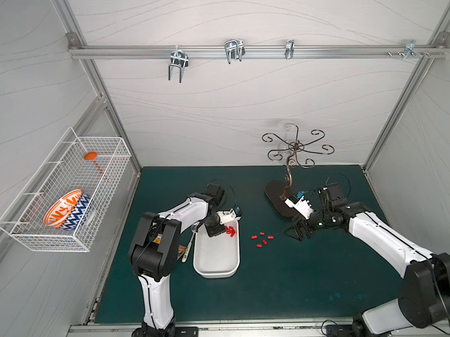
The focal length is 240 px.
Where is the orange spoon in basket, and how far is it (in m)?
(92, 155), 0.809 m
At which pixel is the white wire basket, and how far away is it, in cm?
(62, 206), 66.2 cm
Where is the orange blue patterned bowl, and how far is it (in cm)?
(67, 215), 58.2 cm
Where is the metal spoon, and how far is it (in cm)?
(183, 258), 91.6 cm
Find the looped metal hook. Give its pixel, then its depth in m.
(235, 49), 0.779 m
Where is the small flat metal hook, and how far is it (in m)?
(289, 51), 0.794 m
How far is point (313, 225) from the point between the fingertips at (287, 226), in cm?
11.6
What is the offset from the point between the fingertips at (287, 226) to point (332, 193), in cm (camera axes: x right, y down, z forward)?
9.9, -12.1, -15.8
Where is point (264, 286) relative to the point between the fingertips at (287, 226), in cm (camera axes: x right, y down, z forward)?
-8.0, 21.9, 1.8
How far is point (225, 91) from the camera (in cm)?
95.0
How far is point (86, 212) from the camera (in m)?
0.596
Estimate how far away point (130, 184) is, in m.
1.211
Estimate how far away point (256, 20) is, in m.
0.766
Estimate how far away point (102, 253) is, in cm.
96.2
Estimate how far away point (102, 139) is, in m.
0.776
